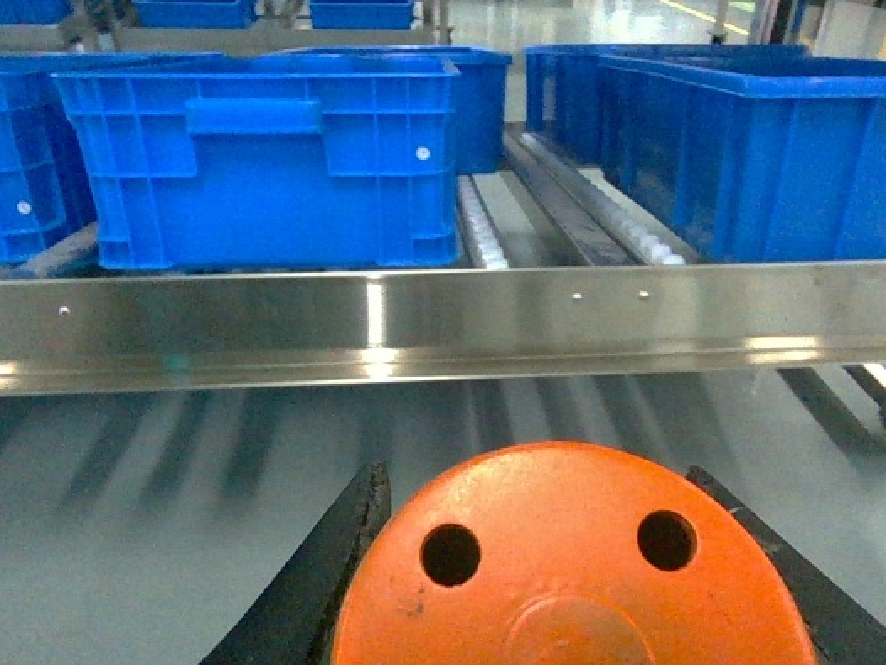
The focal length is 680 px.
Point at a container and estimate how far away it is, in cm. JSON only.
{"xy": [297, 159], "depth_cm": 55.0}
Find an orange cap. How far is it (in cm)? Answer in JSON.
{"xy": [560, 586], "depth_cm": 6.5}
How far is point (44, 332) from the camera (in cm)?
53.6
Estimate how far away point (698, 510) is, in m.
0.070
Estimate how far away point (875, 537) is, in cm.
79.2
